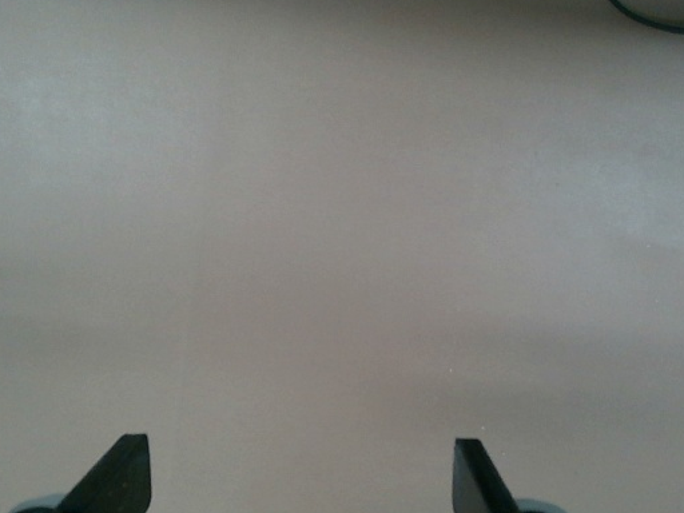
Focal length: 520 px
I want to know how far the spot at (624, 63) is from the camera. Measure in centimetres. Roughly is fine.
The camera is 56 centimetres from the spot at (624, 63).
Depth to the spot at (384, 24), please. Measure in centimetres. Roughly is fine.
Depth: 55 centimetres.
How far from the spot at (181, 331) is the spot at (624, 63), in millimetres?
My estimate is 570 millimetres.
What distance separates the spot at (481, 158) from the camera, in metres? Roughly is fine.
Close to 0.57 metres.
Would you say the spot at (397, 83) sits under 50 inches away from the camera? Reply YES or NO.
YES
